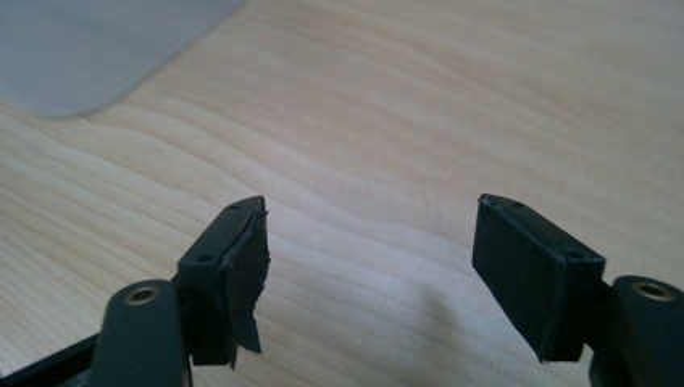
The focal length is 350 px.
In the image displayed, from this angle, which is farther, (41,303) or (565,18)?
(565,18)

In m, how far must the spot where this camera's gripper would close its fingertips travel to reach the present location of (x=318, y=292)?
0.033

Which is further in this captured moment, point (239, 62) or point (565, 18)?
point (565, 18)

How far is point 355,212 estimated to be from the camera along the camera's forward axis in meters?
0.138

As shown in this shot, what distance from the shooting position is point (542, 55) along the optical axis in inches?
7.69

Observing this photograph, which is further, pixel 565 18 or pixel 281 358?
pixel 565 18

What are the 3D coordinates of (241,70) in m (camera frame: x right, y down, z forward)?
(-0.052, -0.065, 0.183)

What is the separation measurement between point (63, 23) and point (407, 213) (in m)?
0.229

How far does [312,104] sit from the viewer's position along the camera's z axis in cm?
17.0

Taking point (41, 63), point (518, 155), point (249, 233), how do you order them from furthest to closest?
point (41, 63) → point (518, 155) → point (249, 233)

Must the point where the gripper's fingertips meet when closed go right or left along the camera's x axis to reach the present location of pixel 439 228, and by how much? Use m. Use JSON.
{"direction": "right", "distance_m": 0.029}

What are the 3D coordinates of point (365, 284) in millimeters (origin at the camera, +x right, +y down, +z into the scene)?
(8, 32, 121)

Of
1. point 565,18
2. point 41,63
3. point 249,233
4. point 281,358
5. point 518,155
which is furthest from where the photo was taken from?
point 565,18

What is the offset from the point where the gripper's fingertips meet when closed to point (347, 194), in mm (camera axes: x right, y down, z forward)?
(-6, -6, 30)

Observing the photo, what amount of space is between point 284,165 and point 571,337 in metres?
0.115

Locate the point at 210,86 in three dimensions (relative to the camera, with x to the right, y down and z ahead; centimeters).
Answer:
(-6.6, -5.4, 17.6)

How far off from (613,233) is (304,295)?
0.400 ft

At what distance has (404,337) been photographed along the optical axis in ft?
0.366

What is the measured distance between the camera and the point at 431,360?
10.8cm

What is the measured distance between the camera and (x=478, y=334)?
112mm

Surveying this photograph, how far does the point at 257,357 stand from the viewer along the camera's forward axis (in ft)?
0.355

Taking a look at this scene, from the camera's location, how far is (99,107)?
16.6cm

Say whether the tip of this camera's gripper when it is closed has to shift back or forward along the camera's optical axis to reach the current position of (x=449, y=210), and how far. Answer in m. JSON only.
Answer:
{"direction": "forward", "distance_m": 0.027}

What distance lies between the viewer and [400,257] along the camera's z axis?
5.04 inches

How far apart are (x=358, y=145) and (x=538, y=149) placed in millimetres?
81

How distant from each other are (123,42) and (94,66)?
0.023m

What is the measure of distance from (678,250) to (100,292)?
209 mm
